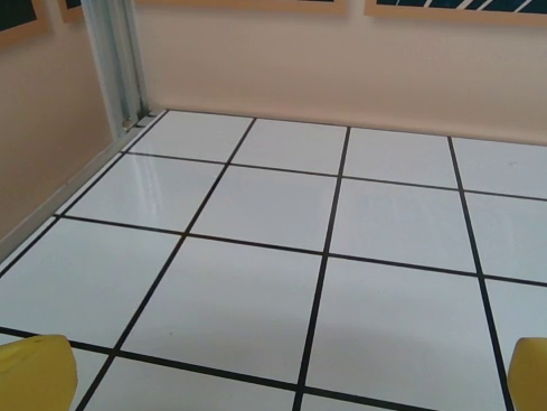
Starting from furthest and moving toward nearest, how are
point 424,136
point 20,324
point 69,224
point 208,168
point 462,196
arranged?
point 424,136 → point 208,168 → point 462,196 → point 69,224 → point 20,324

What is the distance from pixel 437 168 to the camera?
38.8 centimetres

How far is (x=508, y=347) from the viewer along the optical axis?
0.772 feet

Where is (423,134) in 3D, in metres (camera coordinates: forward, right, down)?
(0.442, 0.152, -0.071)

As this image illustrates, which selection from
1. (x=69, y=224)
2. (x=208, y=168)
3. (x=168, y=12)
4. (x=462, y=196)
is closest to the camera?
(x=69, y=224)

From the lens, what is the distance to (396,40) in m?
0.437

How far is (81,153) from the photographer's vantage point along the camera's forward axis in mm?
447

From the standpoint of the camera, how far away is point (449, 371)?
0.736ft

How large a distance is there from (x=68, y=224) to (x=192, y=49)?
25.3 centimetres

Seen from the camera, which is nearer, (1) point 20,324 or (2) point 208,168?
(1) point 20,324

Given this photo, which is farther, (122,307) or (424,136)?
(424,136)

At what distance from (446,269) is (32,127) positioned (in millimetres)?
354

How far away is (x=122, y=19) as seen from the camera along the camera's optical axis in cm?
46.4

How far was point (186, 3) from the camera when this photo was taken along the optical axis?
464 millimetres

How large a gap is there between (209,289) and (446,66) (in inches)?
13.00

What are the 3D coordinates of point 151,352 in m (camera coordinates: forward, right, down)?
(0.237, -0.064, 0.078)

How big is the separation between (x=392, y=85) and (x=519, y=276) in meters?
0.251

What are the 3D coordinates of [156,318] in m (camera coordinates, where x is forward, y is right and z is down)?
(0.255, -0.067, 0.064)

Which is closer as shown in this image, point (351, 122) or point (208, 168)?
point (208, 168)

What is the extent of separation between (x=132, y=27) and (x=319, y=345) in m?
0.404

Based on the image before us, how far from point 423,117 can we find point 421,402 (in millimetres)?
332

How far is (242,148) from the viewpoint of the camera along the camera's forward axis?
1.379 feet

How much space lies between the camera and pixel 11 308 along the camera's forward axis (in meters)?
0.262
